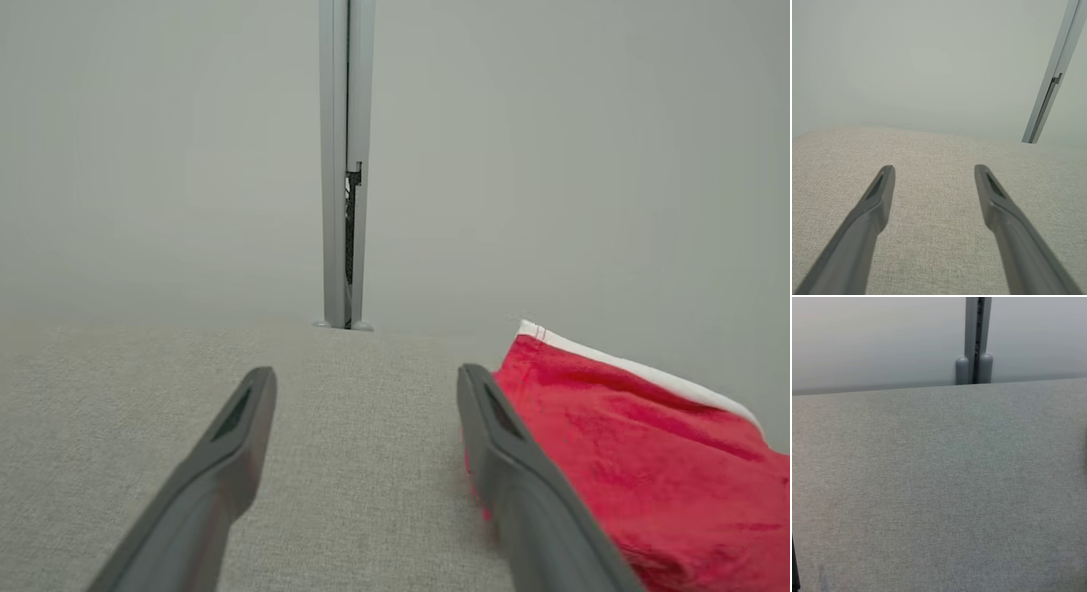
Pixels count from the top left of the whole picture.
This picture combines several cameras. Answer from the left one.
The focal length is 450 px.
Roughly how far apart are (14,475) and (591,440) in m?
0.34

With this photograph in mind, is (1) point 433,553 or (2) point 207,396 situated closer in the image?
(1) point 433,553

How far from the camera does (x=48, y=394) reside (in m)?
0.32

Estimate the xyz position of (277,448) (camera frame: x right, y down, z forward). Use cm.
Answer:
(-7.2, 9.6, 27.4)

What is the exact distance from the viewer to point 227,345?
1.313 feet

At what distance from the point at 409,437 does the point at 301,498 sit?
3.22 inches

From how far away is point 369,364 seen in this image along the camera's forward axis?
0.38 m

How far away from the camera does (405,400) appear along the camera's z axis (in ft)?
1.08

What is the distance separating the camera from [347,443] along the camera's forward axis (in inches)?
11.12

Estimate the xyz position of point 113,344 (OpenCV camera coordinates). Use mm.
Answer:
(-269, 47, 407)

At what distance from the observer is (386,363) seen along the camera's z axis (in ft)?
1.24

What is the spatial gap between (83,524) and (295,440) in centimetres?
12.2

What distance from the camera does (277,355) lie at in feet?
1.26

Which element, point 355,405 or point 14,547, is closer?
point 14,547

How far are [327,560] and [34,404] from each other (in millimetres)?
264

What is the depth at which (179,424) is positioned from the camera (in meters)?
0.29
